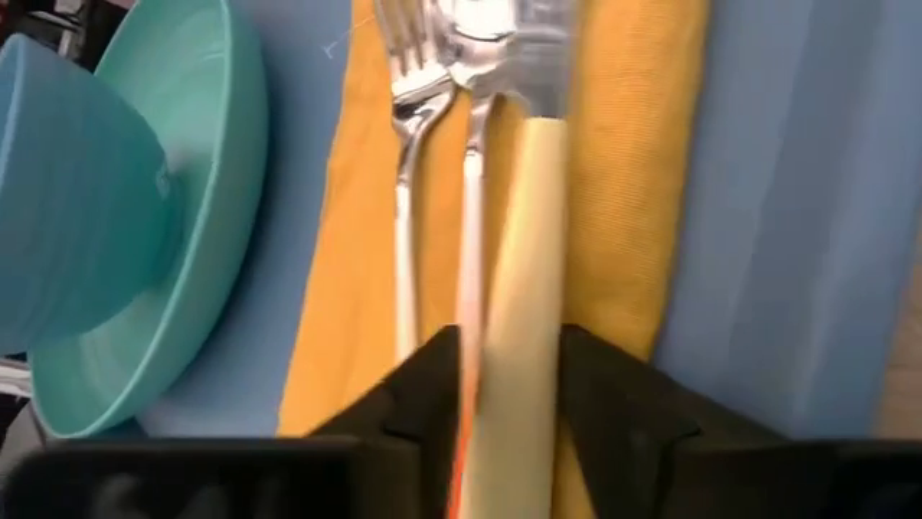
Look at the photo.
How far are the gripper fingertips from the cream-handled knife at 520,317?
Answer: 20 mm
